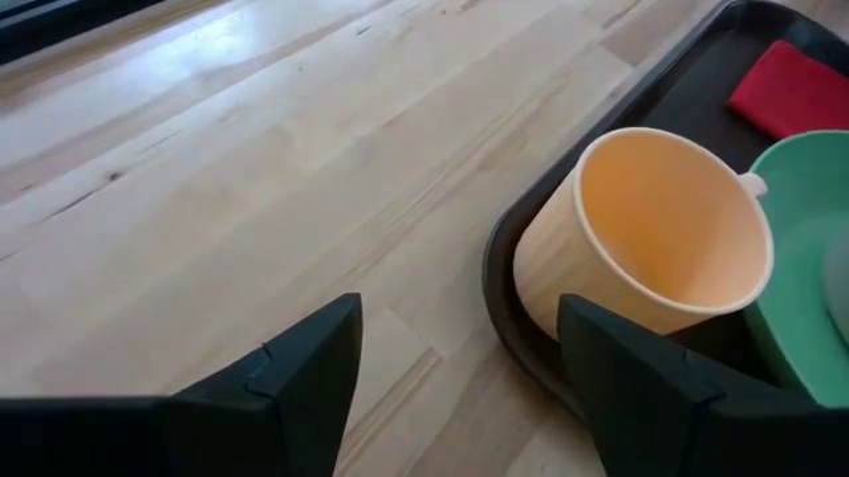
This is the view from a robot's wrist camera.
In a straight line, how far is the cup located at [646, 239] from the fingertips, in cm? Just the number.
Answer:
16.6
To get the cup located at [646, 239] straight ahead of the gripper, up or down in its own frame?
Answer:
down
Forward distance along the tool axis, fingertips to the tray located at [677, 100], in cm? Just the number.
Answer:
26.6
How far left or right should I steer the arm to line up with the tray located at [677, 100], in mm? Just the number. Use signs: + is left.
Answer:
-190
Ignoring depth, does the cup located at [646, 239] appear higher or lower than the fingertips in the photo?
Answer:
higher
